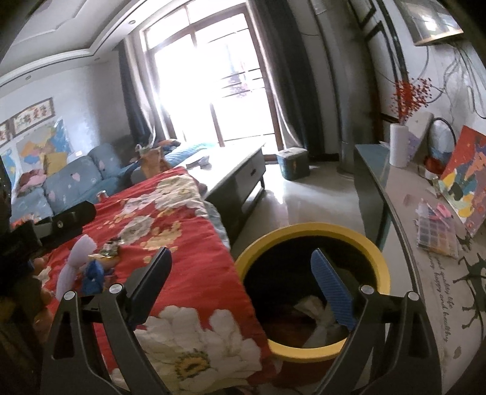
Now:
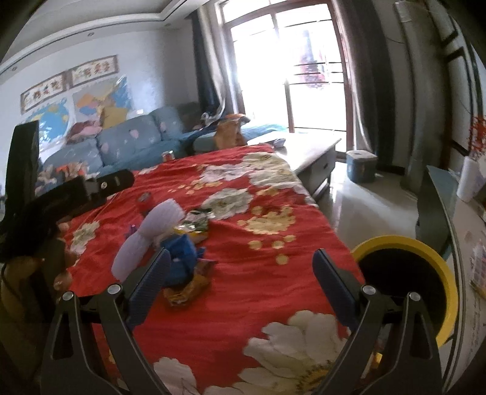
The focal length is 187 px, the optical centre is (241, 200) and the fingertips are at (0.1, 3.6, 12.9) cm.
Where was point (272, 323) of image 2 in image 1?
[149, 317]
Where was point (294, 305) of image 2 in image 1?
[165, 302]
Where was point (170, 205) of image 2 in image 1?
[85, 239]
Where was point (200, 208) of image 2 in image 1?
[115, 238]
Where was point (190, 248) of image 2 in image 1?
[99, 269]
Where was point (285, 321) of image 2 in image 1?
[157, 315]
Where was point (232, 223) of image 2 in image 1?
[136, 245]
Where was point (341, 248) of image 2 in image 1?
[215, 250]
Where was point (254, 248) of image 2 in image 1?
[146, 262]
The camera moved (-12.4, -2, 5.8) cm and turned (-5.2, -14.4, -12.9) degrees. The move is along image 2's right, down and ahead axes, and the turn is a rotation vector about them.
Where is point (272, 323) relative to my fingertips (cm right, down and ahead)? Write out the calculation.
Match in image 1: (149, 317)
Lens distortion: too large to triangulate
Estimated depth ≈ 15.6 cm
Right of the camera ≈ 3.1 cm
Down from the camera ≈ 12.4 cm
From the fingertips = (right, down, depth) - fingertips = (3.1, 12.4, 15.6) - (0.1, 3.6, 12.9) = (3.0, 8.8, 2.7) cm
Is that point where the fingertips would close? no
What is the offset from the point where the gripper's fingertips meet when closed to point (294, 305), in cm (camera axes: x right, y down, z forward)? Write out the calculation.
Match in image 1: (165, 302)
Lens distortion: too large to triangulate
Estimated depth ≈ 16.9 cm
Right of the camera ≈ 5.6 cm
Down from the camera ≈ 11.1 cm
From the fingertips = (right, down, depth) - fingertips = (5.6, 11.1, 16.9) - (0.1, 3.6, 12.9) = (5.5, 7.5, 4.0) cm
Is that point where the fingertips would close? no
